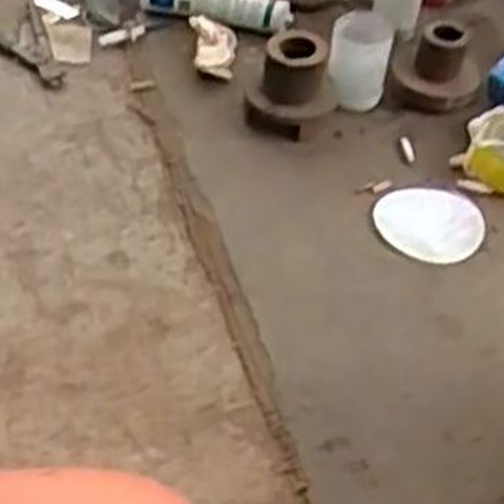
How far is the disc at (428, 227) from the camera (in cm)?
123.5
